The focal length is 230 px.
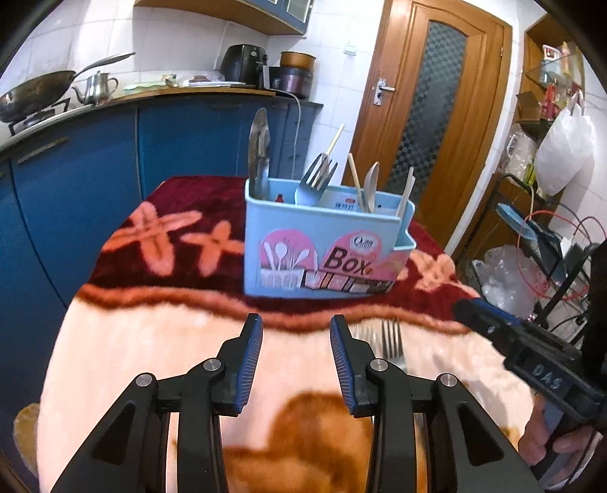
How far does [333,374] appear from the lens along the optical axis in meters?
0.187

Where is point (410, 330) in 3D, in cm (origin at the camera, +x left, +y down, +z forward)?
(-12.8, 8.1, 23.8)

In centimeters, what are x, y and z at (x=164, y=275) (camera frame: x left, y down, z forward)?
(15.4, 1.8, 23.7)

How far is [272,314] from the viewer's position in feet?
0.742

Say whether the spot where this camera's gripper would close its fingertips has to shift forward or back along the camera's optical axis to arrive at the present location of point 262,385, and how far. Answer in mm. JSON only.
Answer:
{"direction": "forward", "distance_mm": 38}

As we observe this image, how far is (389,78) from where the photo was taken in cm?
97.9

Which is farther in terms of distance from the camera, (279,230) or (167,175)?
(167,175)

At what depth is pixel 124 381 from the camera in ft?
0.445

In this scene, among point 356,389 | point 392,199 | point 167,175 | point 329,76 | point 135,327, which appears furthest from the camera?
point 329,76

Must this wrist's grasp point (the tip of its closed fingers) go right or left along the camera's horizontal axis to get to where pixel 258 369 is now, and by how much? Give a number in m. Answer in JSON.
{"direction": "left", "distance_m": 0.033}

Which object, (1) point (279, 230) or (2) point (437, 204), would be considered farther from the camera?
(2) point (437, 204)

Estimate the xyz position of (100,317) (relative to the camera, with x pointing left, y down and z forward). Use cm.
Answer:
(20.2, 5.9, 17.0)

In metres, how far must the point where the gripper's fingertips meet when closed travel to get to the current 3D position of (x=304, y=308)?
0.111

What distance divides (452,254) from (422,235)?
1177mm

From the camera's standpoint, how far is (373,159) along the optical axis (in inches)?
51.69

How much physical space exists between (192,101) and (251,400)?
0.797 metres

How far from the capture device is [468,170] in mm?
1098

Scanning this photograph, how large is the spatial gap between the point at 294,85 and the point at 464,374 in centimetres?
150.7

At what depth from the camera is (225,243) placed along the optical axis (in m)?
0.298

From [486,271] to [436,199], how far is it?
103.6 cm

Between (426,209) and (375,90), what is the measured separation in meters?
0.820

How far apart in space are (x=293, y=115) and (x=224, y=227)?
3.661 ft

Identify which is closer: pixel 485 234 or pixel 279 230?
pixel 279 230

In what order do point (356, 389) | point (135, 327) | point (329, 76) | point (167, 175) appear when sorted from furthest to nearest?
point (329, 76)
point (167, 175)
point (135, 327)
point (356, 389)

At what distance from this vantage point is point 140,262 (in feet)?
0.791

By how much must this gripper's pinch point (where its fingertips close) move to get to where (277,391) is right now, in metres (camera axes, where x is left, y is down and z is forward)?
(0.016, 0.071, 0.037)

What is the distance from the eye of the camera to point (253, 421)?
0.143 meters
